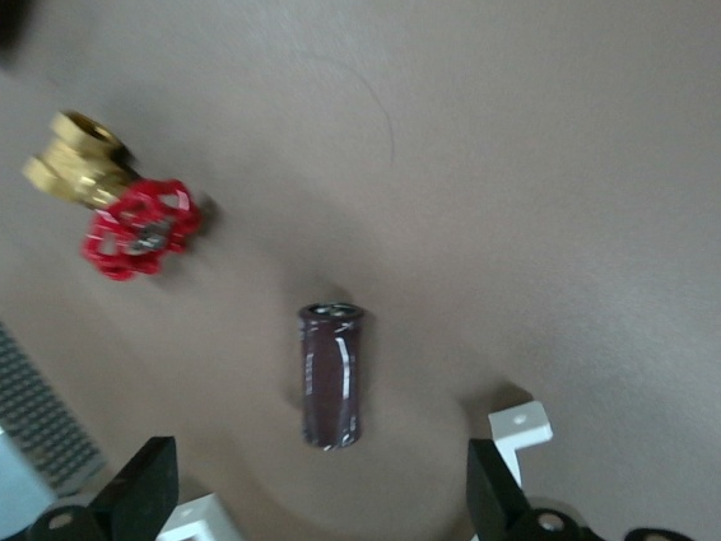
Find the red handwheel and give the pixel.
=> [117, 208]
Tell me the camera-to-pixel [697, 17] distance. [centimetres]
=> 20.1 cm
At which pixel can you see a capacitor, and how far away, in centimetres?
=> [331, 376], 22.0 cm
